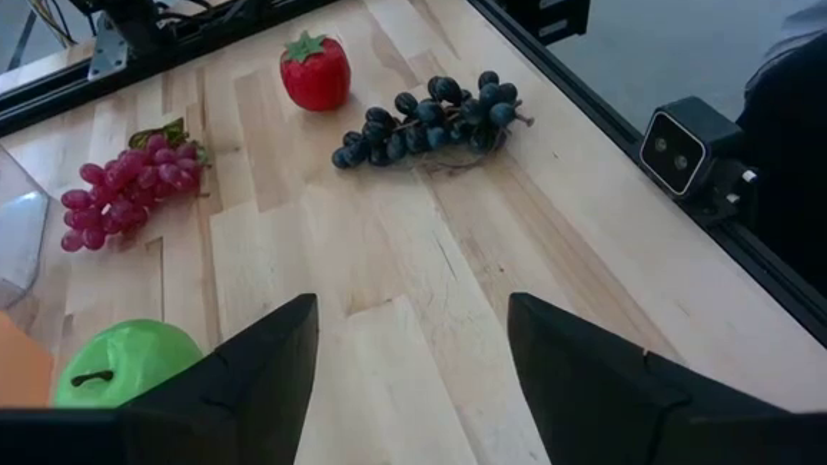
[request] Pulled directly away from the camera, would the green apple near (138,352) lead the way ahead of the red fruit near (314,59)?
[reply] no
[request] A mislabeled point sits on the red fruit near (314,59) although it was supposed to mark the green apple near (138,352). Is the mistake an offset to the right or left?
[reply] right
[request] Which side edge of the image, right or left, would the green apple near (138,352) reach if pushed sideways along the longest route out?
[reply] right
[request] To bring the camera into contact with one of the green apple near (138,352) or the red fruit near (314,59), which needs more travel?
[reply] the red fruit
